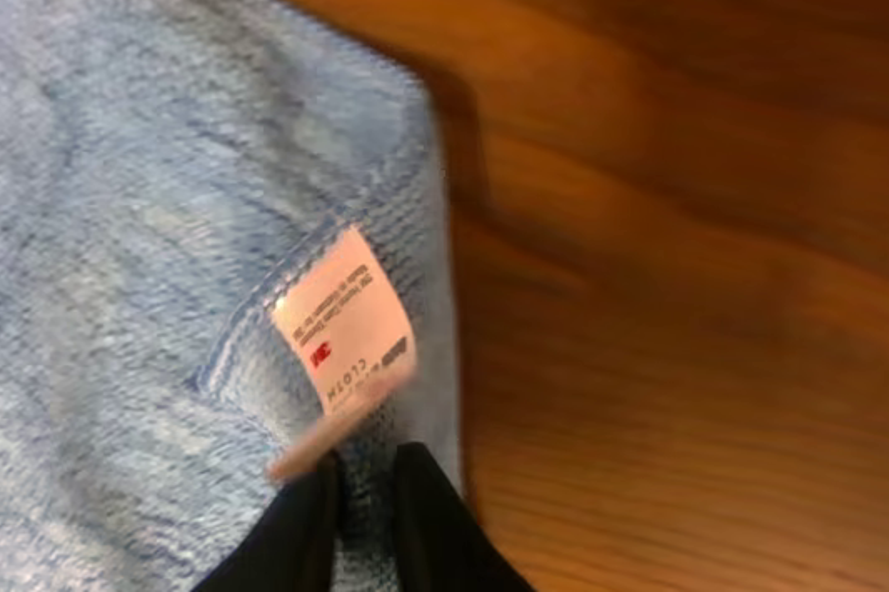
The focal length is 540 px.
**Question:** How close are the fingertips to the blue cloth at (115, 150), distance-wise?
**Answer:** The blue cloth at (115, 150) is 0.082 m away.

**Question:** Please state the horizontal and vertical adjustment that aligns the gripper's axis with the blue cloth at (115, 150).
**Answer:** Go 0.051 m left and 0.051 m up.

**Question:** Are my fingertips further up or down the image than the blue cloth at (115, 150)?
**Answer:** The fingertips are further down in the image.

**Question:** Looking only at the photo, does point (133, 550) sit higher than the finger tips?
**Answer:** No.

